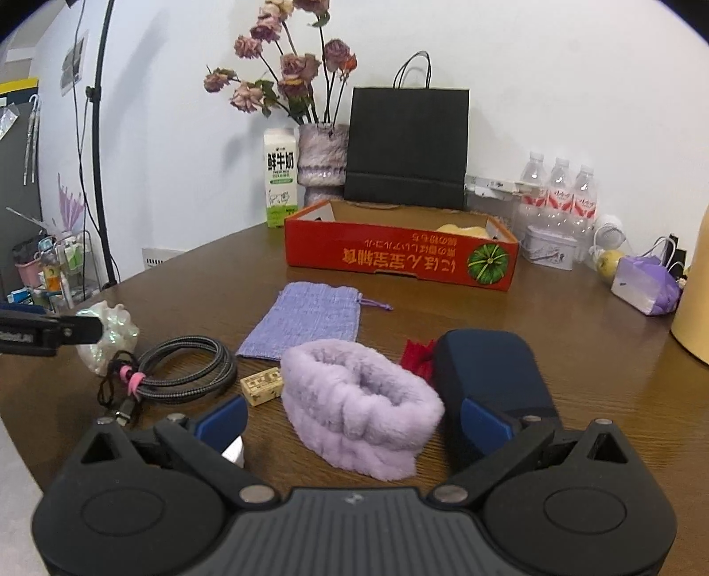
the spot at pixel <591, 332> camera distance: 0.328 meters
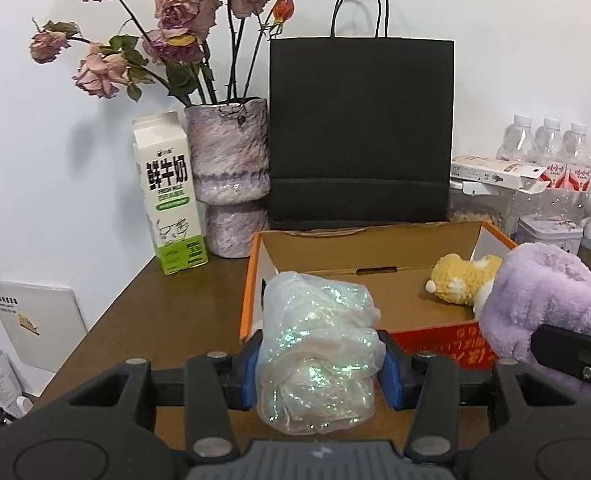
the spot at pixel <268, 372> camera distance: 0.115 meters
